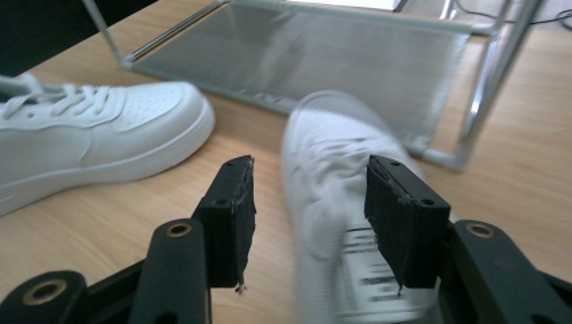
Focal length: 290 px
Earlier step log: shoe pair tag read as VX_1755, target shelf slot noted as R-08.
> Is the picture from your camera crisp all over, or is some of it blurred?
Some of it is blurred, especially the area between your gripper fingers.
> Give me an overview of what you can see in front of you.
Two white lace-up shoes are on a light wood-coloured surface, one at the left and one between my black gripper fingers. Behind them is a metal rack with a grey mesh-like shelf, and part of a dark cable shows at the upper right.
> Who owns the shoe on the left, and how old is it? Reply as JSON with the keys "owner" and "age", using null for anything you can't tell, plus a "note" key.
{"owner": null, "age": null, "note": "I can't tell the owner or the age from a photo."}
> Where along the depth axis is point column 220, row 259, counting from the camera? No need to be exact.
3 in
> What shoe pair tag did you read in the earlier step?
The shoe pair tag was read as VX_1755.
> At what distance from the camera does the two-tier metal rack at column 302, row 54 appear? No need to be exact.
16 in
